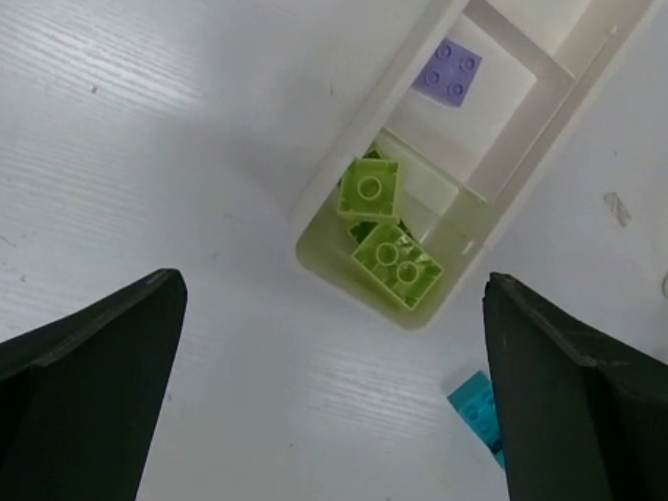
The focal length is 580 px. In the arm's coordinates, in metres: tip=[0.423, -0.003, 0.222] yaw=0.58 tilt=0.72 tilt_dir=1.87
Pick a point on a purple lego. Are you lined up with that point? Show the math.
Purple lego: at (448, 73)
Where the gripper would land if lowered vertically: (258, 184)
Error right in the picture ≈ 0.108 m
Error up in the picture ≈ 0.065 m
Picture right, in the arm's axes = (cos(yaw), sin(yaw)) = (cos(0.58), sin(0.58)) = (0.836, 0.548)
Picture up, in the arm's axes = (-sin(yaw), cos(yaw)) = (-0.548, 0.836)
Move = error right · picture right + error up · picture up = 0.108 · (0.836, 0.548) + 0.065 · (-0.548, 0.836) = (0.055, 0.114) m
Target = tip + move = (0.423, -0.003) + (0.055, 0.114) = (0.478, 0.111) m
Length of the move = √(0.055² + 0.114²) = 0.127 m
Lined up (within 0.02 m)? 0.127 ≥ 0.02, so no
